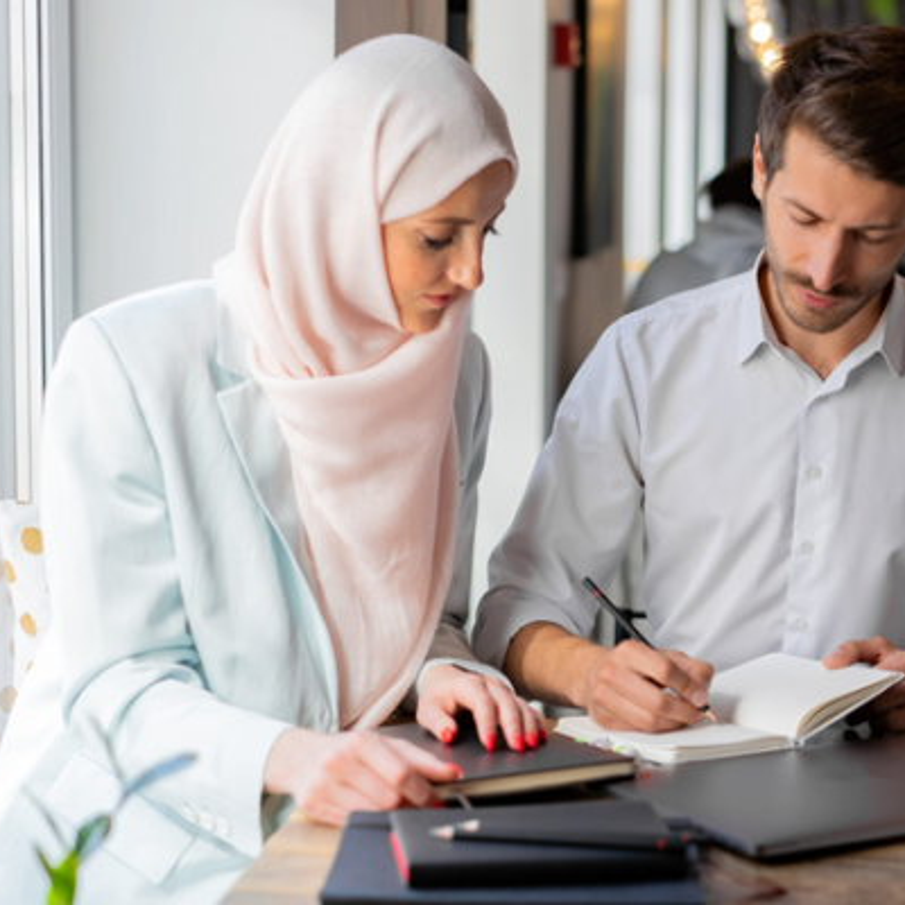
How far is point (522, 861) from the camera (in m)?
0.953
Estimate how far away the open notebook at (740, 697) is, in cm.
131.5
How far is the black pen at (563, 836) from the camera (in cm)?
96.9
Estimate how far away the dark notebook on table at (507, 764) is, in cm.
116.1
